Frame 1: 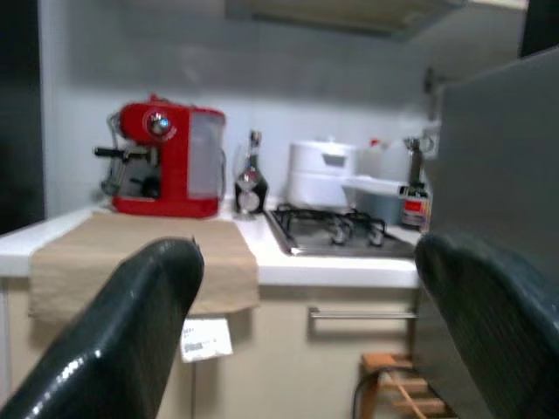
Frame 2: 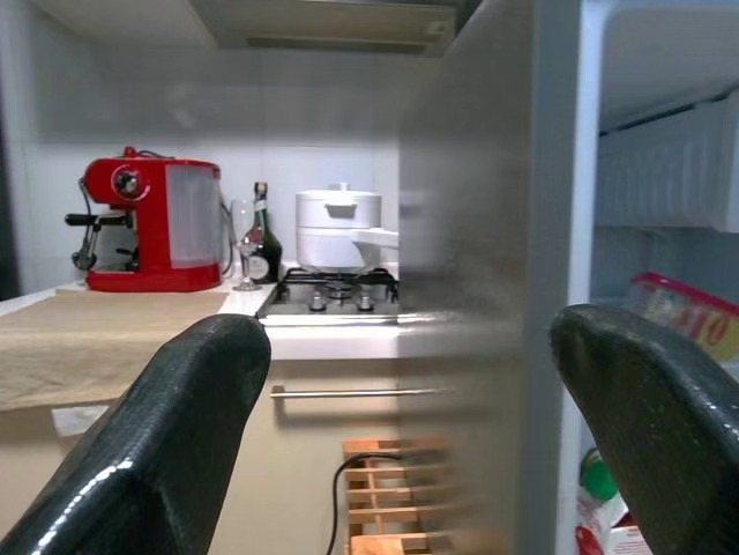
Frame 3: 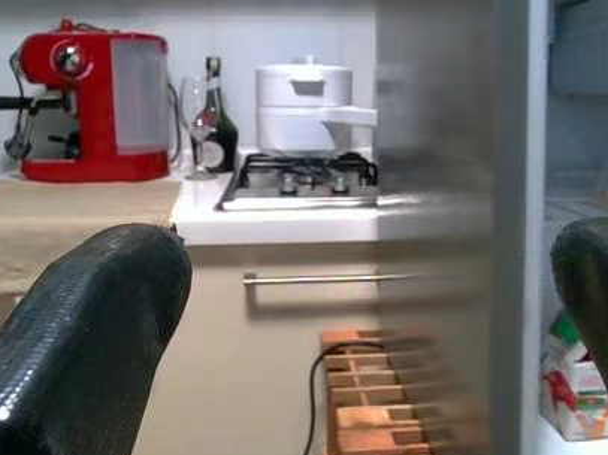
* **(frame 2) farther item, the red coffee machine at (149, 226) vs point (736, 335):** The red coffee machine at (149, 226).
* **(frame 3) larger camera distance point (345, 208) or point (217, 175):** Point (217, 175).
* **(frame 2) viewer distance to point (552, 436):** 24.3 cm.
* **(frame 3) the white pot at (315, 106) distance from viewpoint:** 100.0 cm.
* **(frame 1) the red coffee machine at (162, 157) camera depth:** 80.2 cm.
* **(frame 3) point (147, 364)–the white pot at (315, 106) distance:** 93.8 cm.
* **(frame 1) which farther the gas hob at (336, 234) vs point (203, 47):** Point (203, 47).
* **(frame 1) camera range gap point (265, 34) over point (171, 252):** 88.1 cm.
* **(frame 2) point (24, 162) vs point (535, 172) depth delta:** 81.0 cm.
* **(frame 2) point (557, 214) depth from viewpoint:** 22.4 cm.
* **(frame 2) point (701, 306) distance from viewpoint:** 36.0 cm.
